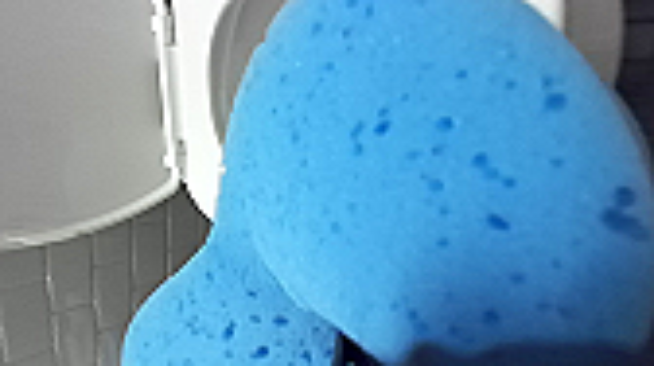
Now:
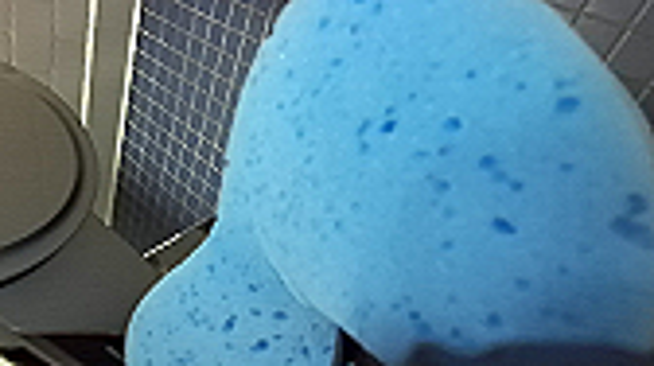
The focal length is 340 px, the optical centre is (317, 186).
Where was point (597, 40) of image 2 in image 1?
out of view
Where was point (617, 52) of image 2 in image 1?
out of view
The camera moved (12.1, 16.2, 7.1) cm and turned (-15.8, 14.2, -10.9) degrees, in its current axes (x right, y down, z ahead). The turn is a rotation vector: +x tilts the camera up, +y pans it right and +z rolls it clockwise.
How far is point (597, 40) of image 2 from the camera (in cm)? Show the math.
Same point in image 1: out of view, so can't triangulate
Estimated depth ≈ 41.5 cm
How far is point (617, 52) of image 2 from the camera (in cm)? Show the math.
Same point in image 1: out of view, so can't triangulate
Estimated depth ≈ 40.9 cm
